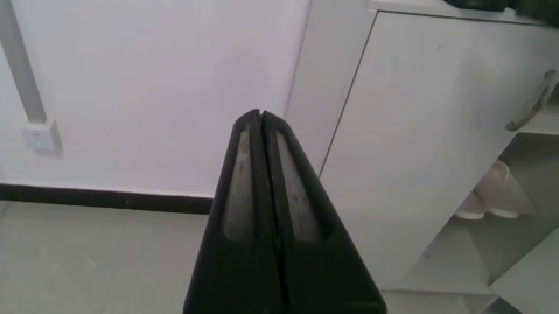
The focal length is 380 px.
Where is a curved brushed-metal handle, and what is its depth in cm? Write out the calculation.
Pixel: (543, 92)
Edges: (514, 131), (557, 73)
Apparent size = sqrt((557 - 514)**2 + (131 - 73)**2) = 72 px
True size ~ 8.0 cm
Distance from the camera = focal length * true size / apparent size = 380 * 8.0 / 72 = 42.2 cm
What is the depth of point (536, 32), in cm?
39.9
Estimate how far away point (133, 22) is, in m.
0.691
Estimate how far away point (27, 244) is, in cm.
94.6
